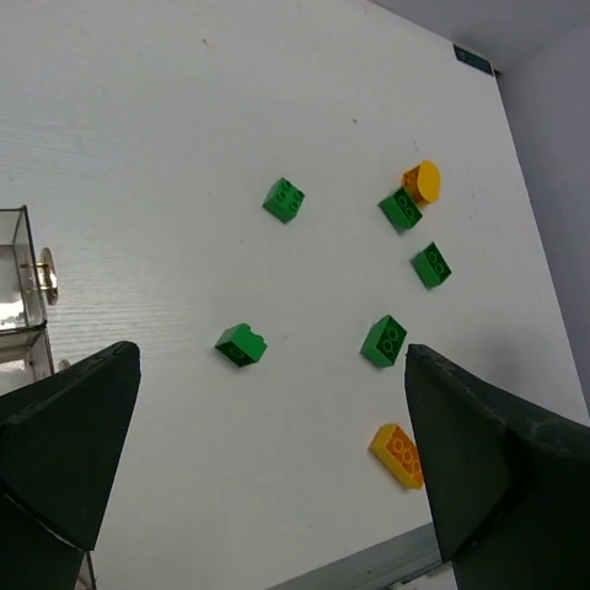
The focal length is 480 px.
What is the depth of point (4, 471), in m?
0.081
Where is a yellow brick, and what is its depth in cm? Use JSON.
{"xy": [392, 448], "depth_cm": 48.2}
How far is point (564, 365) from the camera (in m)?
0.743
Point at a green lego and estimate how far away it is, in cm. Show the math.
Position in the image: (284, 199)
Endpoints: (274, 214), (294, 187)
Apparent span = √((294 − 274)² + (214 − 187)²) = 34 px
Actual span ≈ 3.5 cm
Distance from the camera = focal length × actual span / apparent span = 480 × 3.5 / 34 = 49.4 cm
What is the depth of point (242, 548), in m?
0.393
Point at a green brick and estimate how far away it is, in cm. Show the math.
Position in the image: (385, 341)
Endpoints: (373, 363), (394, 321)
Apparent span = √((394 − 373)² + (363 − 321)²) = 47 px
Actual span ≈ 5.3 cm
Distance from the camera = focal length × actual span / apparent span = 480 × 5.3 / 47 = 54.1 cm
